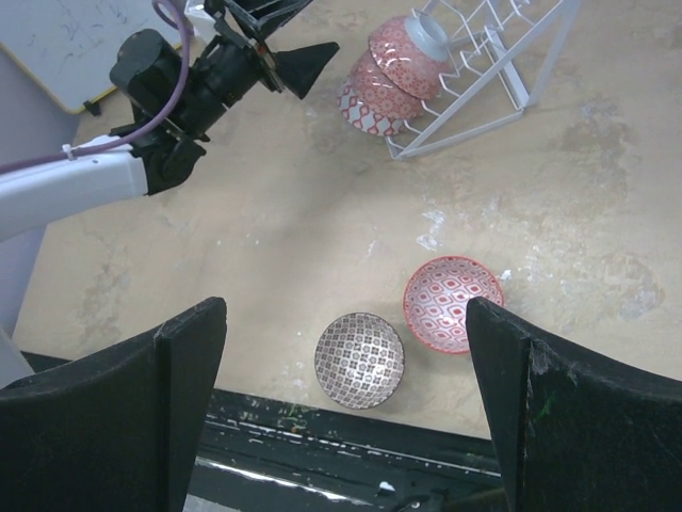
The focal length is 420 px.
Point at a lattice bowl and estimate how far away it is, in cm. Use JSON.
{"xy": [360, 360], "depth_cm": 53.2}
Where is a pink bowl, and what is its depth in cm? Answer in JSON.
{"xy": [453, 303], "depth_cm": 52.9}
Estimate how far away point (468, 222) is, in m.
0.577
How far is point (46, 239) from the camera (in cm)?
81.3
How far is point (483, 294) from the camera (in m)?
0.522
